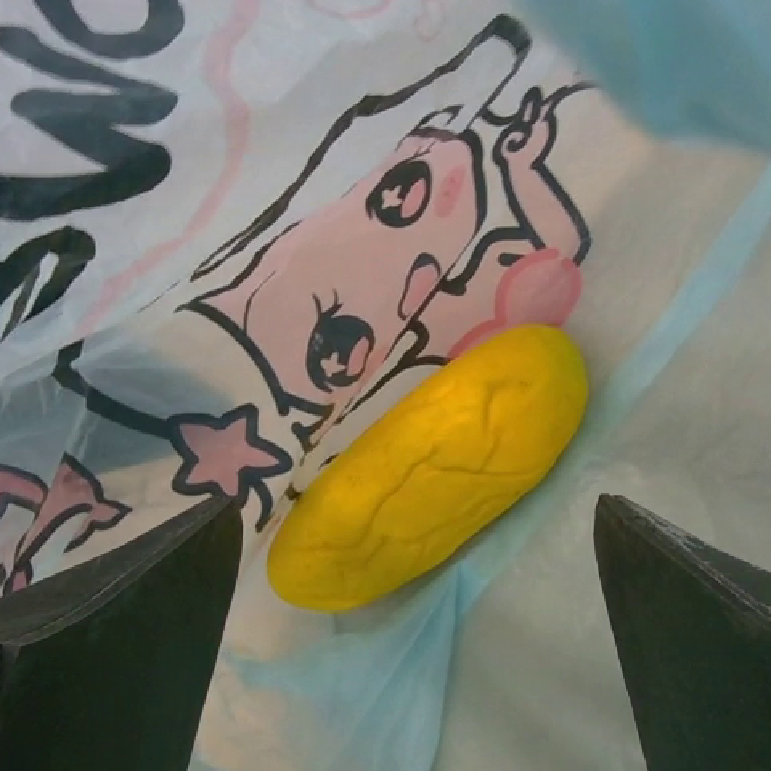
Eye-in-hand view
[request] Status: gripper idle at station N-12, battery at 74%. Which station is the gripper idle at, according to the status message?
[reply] The gripper is idle at station N-12.
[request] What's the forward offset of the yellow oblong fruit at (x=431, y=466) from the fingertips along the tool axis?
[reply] approximately 1.6 inches
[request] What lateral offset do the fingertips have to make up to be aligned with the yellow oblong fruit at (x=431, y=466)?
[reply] 0.2 inches to the right
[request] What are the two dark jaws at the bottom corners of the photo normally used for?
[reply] Gripping and picking up objects
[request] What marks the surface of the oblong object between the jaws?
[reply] It has wrinkles and crease lines running across its surface.
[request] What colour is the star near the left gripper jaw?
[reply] The star is pink with a dark outline.
